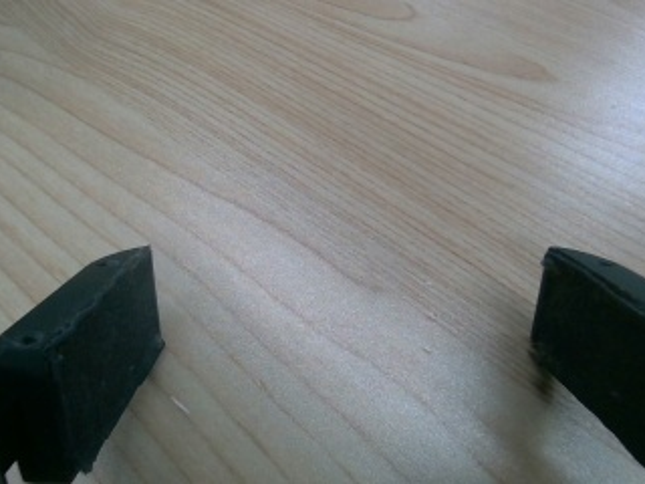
estimated depth of the spot at pixel [63, 305] = 0.064 m
depth of the spot at pixel [573, 140] = 0.129 m
nearer the camera, the spot at pixel [333, 277] or the spot at pixel [597, 59] = The spot at pixel [333, 277]
depth order the spot at pixel [323, 390] vs the spot at pixel [361, 77] - farther = The spot at pixel [361, 77]
